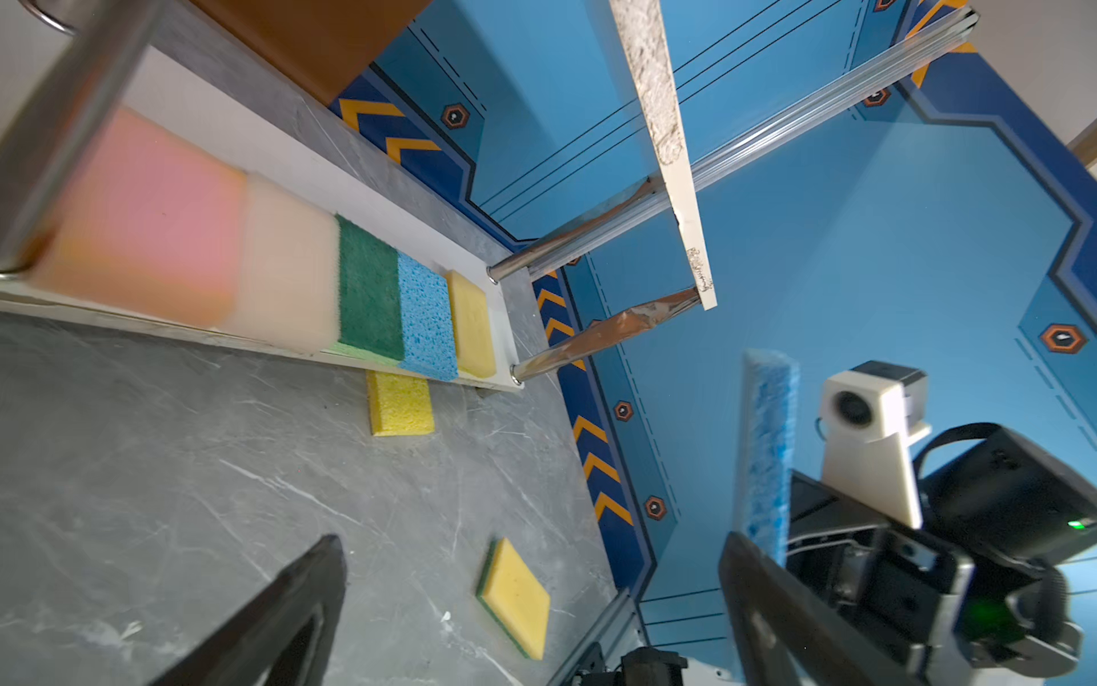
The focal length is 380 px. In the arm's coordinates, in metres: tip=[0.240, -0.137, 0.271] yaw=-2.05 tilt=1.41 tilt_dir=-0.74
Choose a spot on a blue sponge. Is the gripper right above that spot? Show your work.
Blue sponge: pixel (424, 291)
Where the gripper would land: (81, 669)
Error right in the image ≈ 0.069 m
Error up in the image ≈ 0.299 m
Image right, in the arm's axes = (cos(yaw), sin(yaw)) = (cos(-2.05), sin(-2.05)) = (-0.461, -0.887)
Image up, in the arm's axes = (-sin(yaw), cos(yaw)) = (0.887, -0.461)
Move = error right * image right + error up * image up = 0.069 * (-0.461, -0.887) + 0.299 * (0.887, -0.461) = (0.233, -0.199) m
Goal = tip + move = (0.240, -0.137) + (0.233, -0.199) = (0.473, -0.336) m
Distance to move = sqrt(0.233^2 + (-0.199)^2) = 0.306 m
Lined up (within 0.02 m)? 0.306 >= 0.02, so no
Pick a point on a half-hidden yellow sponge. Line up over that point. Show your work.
Half-hidden yellow sponge: pixel (512, 594)
Where the gripper would land: (81, 669)
Error right in the image ≈ 0.338 m
Error up in the image ≈ 0.097 m
Image right, in the arm's axes = (cos(yaw), sin(yaw)) = (cos(-2.05), sin(-2.05)) = (-0.461, -0.887)
Image up, in the arm's axes = (-sin(yaw), cos(yaw)) = (0.887, -0.461)
Move = error right * image right + error up * image up = 0.338 * (-0.461, -0.887) + 0.097 * (0.887, -0.461) = (-0.070, -0.345) m
Goal = tip + move = (0.240, -0.137) + (-0.070, -0.345) = (0.170, -0.482) m
Distance to move = sqrt((-0.070)^2 + (-0.345)^2) = 0.352 m
Lined up already (within 0.02 m)? 0.352 >= 0.02, so no
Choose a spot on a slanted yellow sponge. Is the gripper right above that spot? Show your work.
Slanted yellow sponge: pixel (466, 296)
Where the gripper would land: (81, 669)
Error right in the image ≈ 0.124 m
Error up in the image ≈ 0.347 m
Image right, in the arm's axes = (cos(yaw), sin(yaw)) = (cos(-2.05), sin(-2.05)) = (-0.461, -0.887)
Image up, in the arm's axes = (-sin(yaw), cos(yaw)) = (0.887, -0.461)
Move = error right * image right + error up * image up = 0.124 * (-0.461, -0.887) + 0.347 * (0.887, -0.461) = (0.251, -0.270) m
Goal = tip + move = (0.240, -0.137) + (0.251, -0.270) = (0.491, -0.407) m
Distance to move = sqrt(0.251^2 + (-0.270)^2) = 0.369 m
Lined up (within 0.02 m)? 0.369 >= 0.02, so no
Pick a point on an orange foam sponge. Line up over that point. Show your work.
Orange foam sponge: pixel (143, 251)
Where the gripper would land: (81, 669)
Error right in the image ≈ -0.101 m, after correcting for the viewing angle (in raw pixels, the point is right of the landing spot)
Error up in the image ≈ 0.138 m
Image right, in the arm's axes = (cos(yaw), sin(yaw)) = (cos(-2.05), sin(-2.05)) = (-0.461, -0.887)
Image up, in the arm's axes = (-sin(yaw), cos(yaw)) = (0.887, -0.461)
Move = error right * image right + error up * image up = -0.101 * (-0.461, -0.887) + 0.138 * (0.887, -0.461) = (0.169, 0.026) m
Goal = tip + move = (0.240, -0.137) + (0.169, 0.026) = (0.409, -0.111) m
Distance to move = sqrt(0.169^2 + 0.026^2) = 0.171 m
Lined up already (within 0.02 m)? 0.171 >= 0.02, so no
